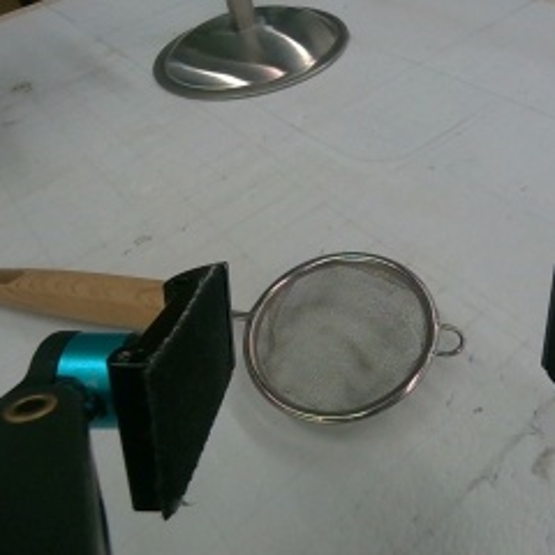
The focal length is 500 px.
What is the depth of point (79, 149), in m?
0.313
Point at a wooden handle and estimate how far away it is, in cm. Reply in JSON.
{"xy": [119, 301], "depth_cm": 19.3}
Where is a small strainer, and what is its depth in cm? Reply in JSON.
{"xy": [343, 324], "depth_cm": 19.2}
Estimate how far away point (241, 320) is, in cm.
20.2
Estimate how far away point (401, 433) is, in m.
0.164
